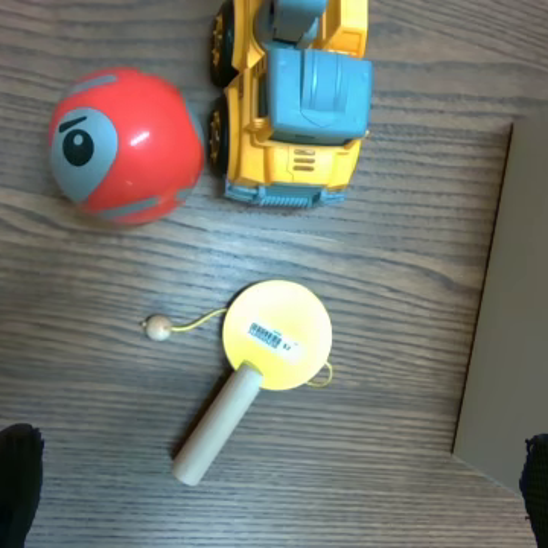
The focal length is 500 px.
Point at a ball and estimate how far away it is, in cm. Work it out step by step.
Location: (125, 131)
Edge pixels: (126, 69), (126, 224)
Span in the image = 224 - 69 = 155 px
Real span: about 5.6 cm
Distance = focal length * real span / span in the image = 500 * 5.6 / 155 = 18.1 cm
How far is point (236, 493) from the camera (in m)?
0.24
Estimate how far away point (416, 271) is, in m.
0.26
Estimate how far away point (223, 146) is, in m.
0.21
